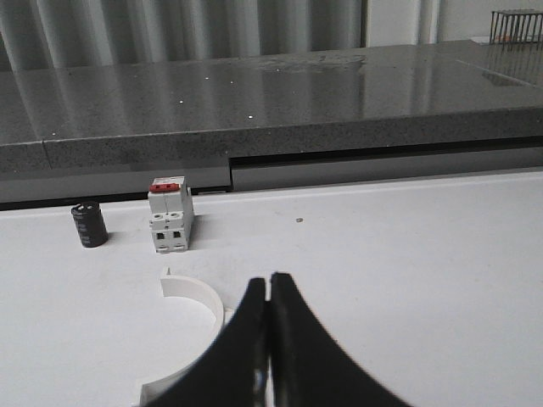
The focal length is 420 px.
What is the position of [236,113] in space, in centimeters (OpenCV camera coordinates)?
(-4.7, -11.7, 60.6)

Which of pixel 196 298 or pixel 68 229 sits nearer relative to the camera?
pixel 196 298

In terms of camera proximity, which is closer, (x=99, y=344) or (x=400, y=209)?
(x=99, y=344)

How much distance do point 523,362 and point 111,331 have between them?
331 millimetres

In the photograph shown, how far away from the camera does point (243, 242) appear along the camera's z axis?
1.573ft

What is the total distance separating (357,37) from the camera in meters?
1.07

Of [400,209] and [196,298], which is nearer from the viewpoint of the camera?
[196,298]

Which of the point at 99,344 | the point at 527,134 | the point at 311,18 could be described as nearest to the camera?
the point at 99,344

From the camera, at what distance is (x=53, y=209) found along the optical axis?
58.5 centimetres

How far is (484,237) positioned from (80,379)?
412 mm

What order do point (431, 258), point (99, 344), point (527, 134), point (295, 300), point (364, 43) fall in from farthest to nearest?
point (364, 43) → point (527, 134) → point (431, 258) → point (99, 344) → point (295, 300)

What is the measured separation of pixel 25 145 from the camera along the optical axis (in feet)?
1.73

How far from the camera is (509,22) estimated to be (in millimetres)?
1013

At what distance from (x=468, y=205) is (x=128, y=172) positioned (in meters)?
0.44

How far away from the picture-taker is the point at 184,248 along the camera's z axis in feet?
1.54

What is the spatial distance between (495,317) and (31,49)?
1.13 metres

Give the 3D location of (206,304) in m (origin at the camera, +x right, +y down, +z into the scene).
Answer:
(-0.057, 0.103, 0.386)

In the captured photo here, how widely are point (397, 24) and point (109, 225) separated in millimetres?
877

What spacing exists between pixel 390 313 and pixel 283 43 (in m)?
0.85

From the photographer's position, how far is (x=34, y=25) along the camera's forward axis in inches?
40.28

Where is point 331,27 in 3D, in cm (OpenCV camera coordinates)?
(15.7, -41.7, 105.6)

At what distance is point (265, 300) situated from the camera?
0.10 meters

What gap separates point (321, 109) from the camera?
1.948 ft
